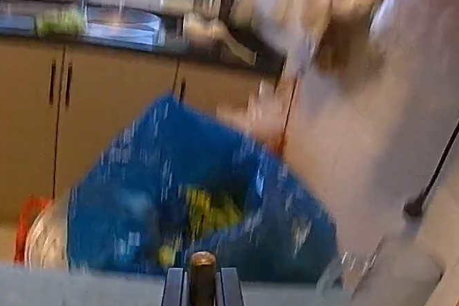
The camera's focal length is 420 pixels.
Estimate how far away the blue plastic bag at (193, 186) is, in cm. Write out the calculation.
Real span ≈ 40.6 cm
Opposite edges: (81, 179), (311, 195)
Span in pixels = √((311 − 81)² + (195 − 179)²) = 231 px
Distance from the camera = focal length × real span / span in pixels = 420 × 40.6 / 231 = 73.8 cm
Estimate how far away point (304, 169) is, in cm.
111.9
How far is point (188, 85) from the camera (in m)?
1.358
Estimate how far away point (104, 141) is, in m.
1.415
